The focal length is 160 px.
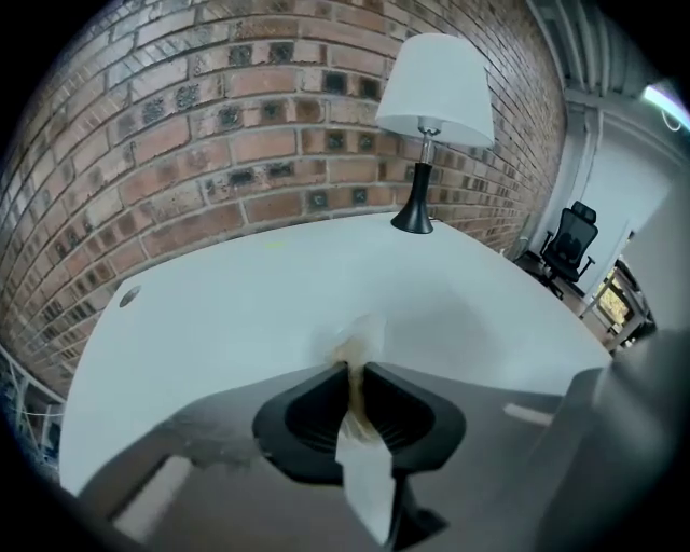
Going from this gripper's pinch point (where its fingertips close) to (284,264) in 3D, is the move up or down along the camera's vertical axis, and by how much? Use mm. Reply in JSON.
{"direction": "up", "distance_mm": 78}

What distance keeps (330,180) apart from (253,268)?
23.9cm

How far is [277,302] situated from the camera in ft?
0.550

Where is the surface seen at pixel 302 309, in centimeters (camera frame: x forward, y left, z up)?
(16.2, 4.9, -2.9)

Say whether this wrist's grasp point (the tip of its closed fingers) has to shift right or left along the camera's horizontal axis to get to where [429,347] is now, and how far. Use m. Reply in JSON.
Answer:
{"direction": "right", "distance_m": 0.063}

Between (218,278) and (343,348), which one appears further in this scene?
(218,278)

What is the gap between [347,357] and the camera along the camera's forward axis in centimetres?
10.9

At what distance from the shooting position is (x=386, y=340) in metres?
0.138

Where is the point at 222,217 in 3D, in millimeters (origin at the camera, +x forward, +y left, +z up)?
(257, 247, 126)

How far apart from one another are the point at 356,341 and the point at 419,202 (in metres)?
0.311

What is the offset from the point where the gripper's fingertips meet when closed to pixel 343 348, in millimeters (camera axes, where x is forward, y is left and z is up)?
(5, 13, 4)

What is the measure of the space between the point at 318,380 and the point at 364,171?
39.4 centimetres

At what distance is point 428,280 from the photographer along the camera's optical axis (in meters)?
0.201

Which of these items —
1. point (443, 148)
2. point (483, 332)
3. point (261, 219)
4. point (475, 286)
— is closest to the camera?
point (483, 332)

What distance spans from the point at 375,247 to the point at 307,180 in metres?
0.196

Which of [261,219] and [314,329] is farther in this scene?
[261,219]

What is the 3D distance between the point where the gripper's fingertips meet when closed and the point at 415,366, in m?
0.049

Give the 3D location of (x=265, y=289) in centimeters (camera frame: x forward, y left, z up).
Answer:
(18.2, 10.1, -0.9)

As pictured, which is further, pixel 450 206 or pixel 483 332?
pixel 450 206

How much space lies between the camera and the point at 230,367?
110 mm

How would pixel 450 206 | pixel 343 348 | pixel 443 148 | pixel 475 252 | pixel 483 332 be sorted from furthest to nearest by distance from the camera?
pixel 450 206
pixel 443 148
pixel 475 252
pixel 483 332
pixel 343 348

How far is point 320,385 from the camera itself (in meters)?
0.075

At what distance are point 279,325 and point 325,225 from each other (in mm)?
240

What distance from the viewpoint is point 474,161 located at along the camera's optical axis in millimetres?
421

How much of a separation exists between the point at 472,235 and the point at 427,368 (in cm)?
86.4

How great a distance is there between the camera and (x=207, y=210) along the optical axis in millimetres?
236

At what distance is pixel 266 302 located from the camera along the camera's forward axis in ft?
0.549
